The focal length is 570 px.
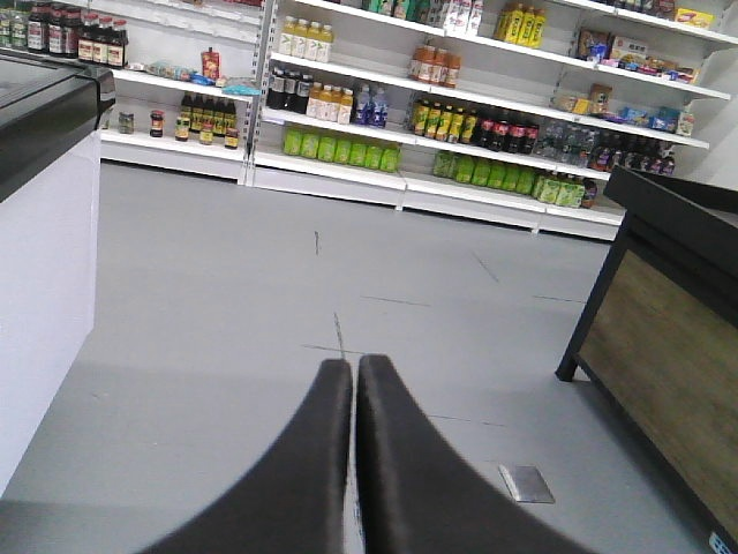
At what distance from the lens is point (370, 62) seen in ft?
11.23

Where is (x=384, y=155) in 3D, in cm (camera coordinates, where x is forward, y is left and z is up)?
(343.5, -17.7, 58.2)

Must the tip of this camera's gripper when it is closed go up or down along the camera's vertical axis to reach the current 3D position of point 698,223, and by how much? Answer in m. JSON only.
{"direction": "up", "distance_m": 0.102}

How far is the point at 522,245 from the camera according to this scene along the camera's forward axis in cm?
328.1

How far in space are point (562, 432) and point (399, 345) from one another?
22.49 inches

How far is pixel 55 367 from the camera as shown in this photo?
942 mm

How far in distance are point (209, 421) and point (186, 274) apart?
79.6 centimetres

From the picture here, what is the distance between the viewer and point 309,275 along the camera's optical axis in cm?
232.6

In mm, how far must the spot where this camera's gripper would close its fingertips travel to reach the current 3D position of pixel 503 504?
55

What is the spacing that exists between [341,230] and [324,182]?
1.567ft

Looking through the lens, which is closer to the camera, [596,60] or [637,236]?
[637,236]

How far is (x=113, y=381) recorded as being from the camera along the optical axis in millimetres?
1502

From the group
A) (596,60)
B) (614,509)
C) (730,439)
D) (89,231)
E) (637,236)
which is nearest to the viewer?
(89,231)

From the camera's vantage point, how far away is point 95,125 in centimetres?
92.6

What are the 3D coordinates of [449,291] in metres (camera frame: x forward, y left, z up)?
(2.478, -0.408, -0.171)

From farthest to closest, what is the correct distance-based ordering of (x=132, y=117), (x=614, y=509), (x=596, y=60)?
(x=596, y=60) → (x=132, y=117) → (x=614, y=509)

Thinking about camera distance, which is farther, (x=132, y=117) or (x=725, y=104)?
(x=725, y=104)

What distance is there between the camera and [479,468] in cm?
150.3

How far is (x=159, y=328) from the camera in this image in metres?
1.76

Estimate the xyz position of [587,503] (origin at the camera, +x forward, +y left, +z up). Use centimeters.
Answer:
(147.7, -59.5, -64.5)

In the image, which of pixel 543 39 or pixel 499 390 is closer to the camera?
pixel 499 390

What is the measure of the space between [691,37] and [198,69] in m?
2.99

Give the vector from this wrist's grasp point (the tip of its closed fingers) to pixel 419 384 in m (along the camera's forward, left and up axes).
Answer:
(1.670, -0.200, -0.386)

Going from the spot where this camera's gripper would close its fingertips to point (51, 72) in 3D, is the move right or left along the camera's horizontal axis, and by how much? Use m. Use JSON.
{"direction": "left", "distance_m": 0.432}

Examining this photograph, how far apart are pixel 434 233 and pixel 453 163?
69.2 cm

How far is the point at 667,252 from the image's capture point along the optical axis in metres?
1.61

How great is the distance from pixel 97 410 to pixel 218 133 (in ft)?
7.13
